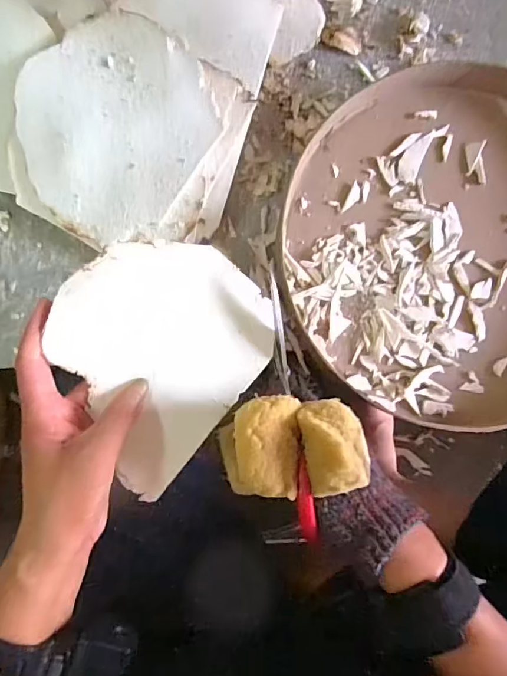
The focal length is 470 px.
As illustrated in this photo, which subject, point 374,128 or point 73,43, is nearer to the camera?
point 73,43

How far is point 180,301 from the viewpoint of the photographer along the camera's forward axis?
33.5 cm

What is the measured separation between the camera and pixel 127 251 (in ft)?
1.079

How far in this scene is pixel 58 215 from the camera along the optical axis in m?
0.412

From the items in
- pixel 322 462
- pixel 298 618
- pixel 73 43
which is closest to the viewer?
pixel 322 462

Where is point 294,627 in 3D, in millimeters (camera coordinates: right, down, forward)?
(28, 196, 320)

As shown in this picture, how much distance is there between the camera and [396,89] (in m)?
0.425

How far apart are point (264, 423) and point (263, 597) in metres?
0.143

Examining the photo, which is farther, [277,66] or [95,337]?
[277,66]

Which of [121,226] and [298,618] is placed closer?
[298,618]

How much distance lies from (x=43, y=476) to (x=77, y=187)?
24.3cm

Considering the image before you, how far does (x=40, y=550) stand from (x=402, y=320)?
322 mm

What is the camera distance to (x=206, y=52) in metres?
0.387

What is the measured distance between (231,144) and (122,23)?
0.124 m

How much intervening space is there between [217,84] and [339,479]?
0.316 metres

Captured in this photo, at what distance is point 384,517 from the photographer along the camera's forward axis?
0.285 m

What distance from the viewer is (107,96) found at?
1.251ft

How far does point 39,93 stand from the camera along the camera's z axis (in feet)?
1.253

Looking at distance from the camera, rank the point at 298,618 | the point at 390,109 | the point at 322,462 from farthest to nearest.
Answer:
1. the point at 390,109
2. the point at 298,618
3. the point at 322,462

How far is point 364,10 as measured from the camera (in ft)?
1.496

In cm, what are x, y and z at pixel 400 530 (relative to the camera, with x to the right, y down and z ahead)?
(8.7, 11.4, 28.1)

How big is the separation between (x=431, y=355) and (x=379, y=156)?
18.5cm

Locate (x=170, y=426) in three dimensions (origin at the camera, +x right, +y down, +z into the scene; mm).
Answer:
(-57, 61, 326)
